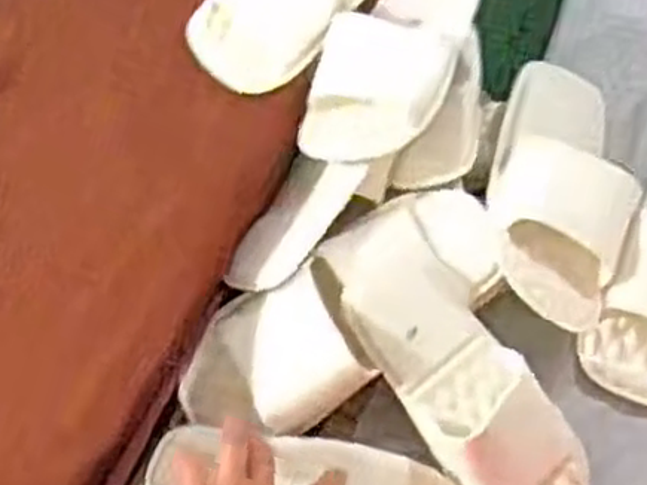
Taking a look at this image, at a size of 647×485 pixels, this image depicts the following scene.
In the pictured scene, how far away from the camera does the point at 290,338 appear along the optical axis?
0.738 meters

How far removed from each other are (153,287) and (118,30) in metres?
0.247

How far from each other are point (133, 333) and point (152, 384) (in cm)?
4.8

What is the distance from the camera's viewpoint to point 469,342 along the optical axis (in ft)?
2.478

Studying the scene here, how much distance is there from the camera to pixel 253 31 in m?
0.823

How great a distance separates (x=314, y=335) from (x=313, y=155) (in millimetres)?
155

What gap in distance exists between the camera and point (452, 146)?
0.829 m

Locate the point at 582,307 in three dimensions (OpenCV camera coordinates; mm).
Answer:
(194, 48, 775)

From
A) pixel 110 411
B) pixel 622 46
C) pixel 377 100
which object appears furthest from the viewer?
pixel 622 46

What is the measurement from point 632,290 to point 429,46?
0.827 feet

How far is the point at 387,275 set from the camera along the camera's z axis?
768 millimetres

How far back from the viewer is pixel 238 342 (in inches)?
29.85

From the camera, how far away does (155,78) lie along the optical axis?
0.836 m

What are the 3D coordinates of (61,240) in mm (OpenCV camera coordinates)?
(-199, -2, 762)

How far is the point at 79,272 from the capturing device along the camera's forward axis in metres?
0.752

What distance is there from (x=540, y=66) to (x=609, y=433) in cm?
33.2

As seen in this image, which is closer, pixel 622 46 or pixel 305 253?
pixel 305 253

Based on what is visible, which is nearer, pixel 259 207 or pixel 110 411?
pixel 110 411

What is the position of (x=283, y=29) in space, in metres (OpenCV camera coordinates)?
(-0.033, -0.173, 0.821)

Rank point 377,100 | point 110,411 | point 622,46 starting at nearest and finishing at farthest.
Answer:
point 110,411, point 377,100, point 622,46

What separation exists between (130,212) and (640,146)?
46.3cm

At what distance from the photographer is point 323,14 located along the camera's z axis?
2.691 ft

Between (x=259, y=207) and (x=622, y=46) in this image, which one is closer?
(x=259, y=207)
